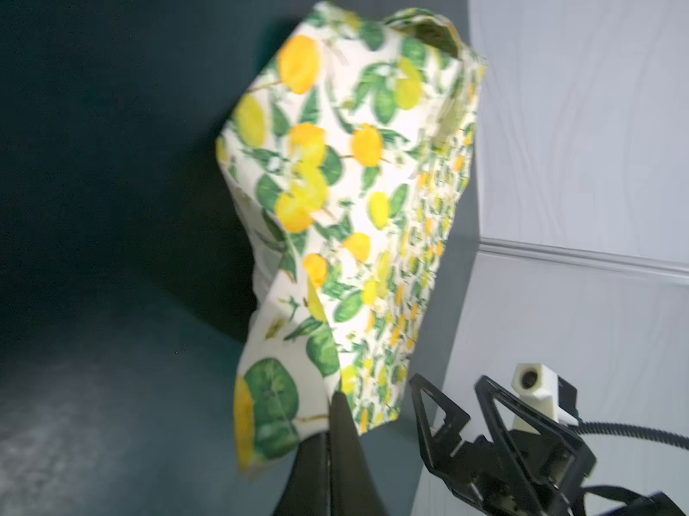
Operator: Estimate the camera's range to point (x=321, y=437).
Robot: About 7.4 centimetres
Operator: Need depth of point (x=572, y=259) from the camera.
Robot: About 69.9 centimetres
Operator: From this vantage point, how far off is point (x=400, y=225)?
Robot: About 19.9 centimetres
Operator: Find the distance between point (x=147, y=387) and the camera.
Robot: About 11.1 centimetres
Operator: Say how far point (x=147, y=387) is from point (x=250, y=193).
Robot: About 8.4 centimetres
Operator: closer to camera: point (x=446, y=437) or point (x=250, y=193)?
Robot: Point (x=250, y=193)
